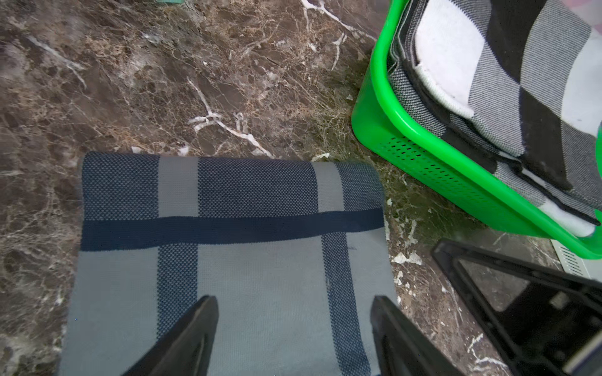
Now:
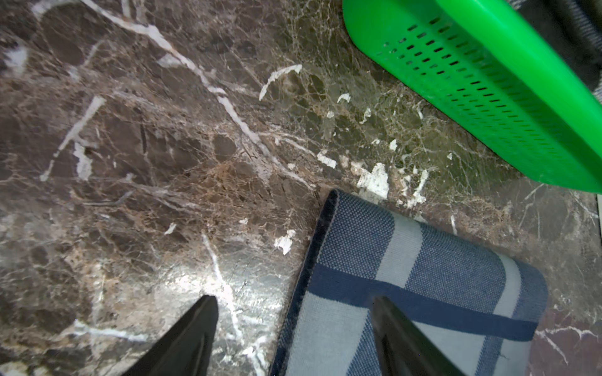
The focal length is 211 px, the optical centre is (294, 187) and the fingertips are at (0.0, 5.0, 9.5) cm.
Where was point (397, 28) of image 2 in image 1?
[384, 137]
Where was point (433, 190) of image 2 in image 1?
[422, 235]
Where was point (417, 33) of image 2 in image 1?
[396, 141]
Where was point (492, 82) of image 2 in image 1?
[441, 165]
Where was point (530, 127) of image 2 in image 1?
[472, 190]
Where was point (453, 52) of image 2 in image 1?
[417, 150]
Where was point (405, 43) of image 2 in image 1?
[390, 144]
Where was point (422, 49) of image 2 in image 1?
[400, 148]
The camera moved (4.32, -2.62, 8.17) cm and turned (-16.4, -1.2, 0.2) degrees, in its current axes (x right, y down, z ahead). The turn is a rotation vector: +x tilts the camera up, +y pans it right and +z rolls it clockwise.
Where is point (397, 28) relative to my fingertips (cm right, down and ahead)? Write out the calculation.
Match in image 1: (384, 137)
Lens distortion: small, but non-square pixels can throw off triangulation
Depth by eye ≈ 12.6 cm
Right of the camera ≈ 6.2 cm
Down from the camera ≈ -8.9 cm
From the fingertips = (right, down, depth) − fingertips = (6.2, -8.9, 12.6) − (0.0, 5.0, 9.5) = (6.2, -13.9, 3.1) cm
Is that point where the fingertips would close? no
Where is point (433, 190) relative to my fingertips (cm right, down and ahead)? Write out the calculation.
Match in image 1: (422, 235)
Lens distortion: small, but non-square pixels can throw off triangulation
Depth by eye ≈ 20.9 cm
Right of the camera = (x − centre x) × depth / focal length = (433 − 294) × 20.9 / 211 = 13.8 cm
Down from the camera = (y − centre y) × depth / focal length = (190 − 187) × 20.9 / 211 = 0.3 cm
From the fingertips = (right, down, depth) − fingertips = (13.8, 0.3, 20.9) − (0.0, 5.0, 9.5) = (13.8, -4.7, 11.4) cm
Is that point where the fingertips would close? no
